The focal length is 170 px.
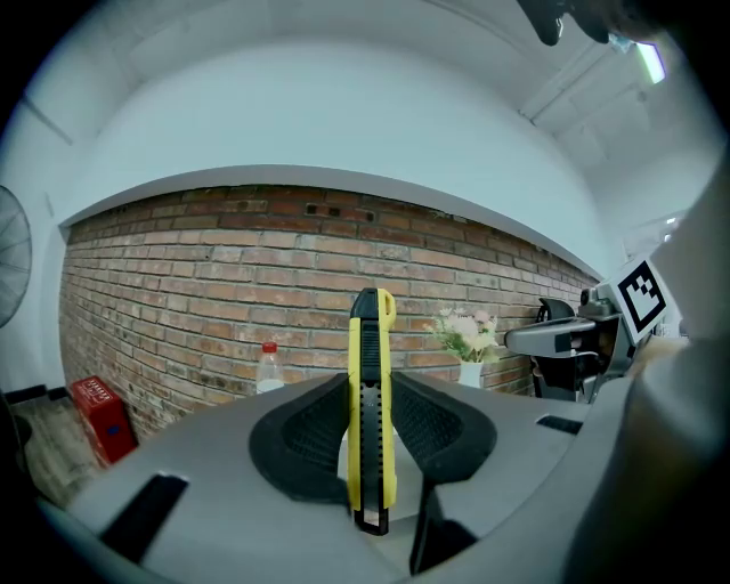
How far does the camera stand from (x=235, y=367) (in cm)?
42.0

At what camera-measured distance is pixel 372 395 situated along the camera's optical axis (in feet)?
0.320

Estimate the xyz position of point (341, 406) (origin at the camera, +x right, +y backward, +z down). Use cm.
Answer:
(-1.4, -8.7, 6.6)

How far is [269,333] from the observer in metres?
0.452

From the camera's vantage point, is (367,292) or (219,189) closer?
(367,292)

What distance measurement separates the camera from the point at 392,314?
123 millimetres

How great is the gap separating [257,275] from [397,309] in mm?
439

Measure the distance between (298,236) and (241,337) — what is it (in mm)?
348

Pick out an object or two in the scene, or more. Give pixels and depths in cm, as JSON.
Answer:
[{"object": "utility knife", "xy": [372, 410], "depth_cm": 9.5}]

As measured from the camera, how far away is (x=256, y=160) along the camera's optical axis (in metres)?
0.351

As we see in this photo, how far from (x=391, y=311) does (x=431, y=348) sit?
49.0 cm

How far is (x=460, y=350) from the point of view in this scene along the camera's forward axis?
357mm

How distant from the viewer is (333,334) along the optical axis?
19.12 inches

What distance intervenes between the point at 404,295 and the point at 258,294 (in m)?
0.444

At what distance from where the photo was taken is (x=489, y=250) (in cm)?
62.2

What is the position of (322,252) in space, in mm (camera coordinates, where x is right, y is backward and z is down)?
(-131, -502, -118)

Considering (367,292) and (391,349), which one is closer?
(367,292)

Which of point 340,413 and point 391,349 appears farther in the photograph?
point 391,349
